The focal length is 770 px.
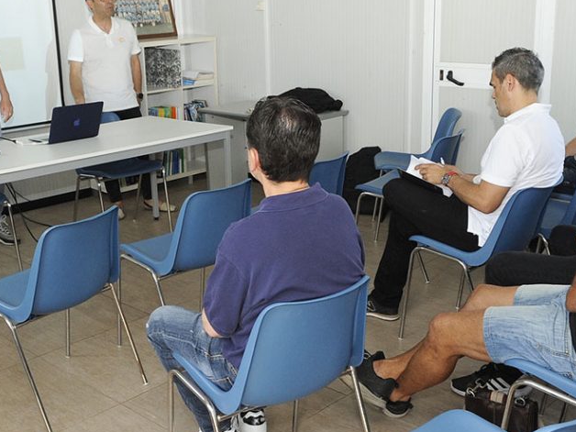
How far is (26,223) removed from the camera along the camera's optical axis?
5510 mm

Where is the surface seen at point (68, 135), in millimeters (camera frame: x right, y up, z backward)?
(-1273, 469, -4511)

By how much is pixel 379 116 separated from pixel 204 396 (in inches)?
152

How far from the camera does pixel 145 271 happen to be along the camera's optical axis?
4.59m

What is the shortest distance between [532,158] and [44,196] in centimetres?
414

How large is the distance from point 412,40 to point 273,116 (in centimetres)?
351

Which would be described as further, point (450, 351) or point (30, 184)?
point (30, 184)

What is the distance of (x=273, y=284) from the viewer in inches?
84.9

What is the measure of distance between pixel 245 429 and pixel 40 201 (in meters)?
3.83

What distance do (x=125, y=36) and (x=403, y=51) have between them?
2002 millimetres

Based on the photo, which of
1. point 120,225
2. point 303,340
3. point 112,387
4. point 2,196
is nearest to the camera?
point 303,340

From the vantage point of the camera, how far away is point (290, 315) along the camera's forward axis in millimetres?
2083

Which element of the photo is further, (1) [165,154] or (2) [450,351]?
(1) [165,154]

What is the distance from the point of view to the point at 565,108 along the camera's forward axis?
4818 millimetres

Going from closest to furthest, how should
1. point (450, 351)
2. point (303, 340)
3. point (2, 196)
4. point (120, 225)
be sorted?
point (303, 340)
point (450, 351)
point (2, 196)
point (120, 225)

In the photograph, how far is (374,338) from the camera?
3.65 metres

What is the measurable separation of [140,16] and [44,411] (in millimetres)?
4046

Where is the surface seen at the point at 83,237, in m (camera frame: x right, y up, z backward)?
(-0.76, -0.08, -2.91)

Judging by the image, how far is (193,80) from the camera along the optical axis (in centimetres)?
664

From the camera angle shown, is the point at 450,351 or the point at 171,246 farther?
the point at 171,246

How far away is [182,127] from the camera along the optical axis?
194 inches

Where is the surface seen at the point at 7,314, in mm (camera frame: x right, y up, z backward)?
(-1054, -369, -2958)

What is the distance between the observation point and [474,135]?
531cm
